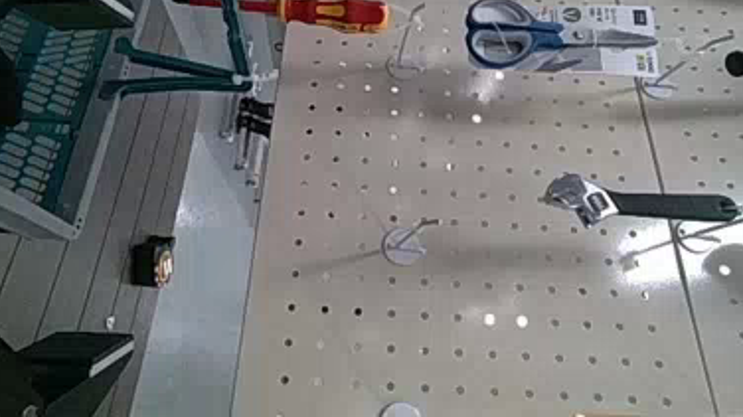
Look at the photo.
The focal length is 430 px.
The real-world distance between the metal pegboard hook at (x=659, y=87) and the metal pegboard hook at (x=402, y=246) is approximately 0.347 metres.
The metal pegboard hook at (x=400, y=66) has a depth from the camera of 0.469 metres.
